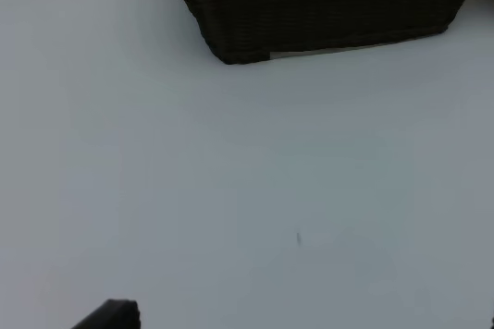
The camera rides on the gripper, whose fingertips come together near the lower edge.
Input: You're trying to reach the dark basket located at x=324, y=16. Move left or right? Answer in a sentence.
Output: Relative to my fingers, the dark basket located at x=324, y=16 is on my right.
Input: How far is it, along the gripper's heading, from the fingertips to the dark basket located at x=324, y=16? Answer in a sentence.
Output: Only counting the approach direction, the dark basket located at x=324, y=16 is forward of the fingertip plane by 409 mm.
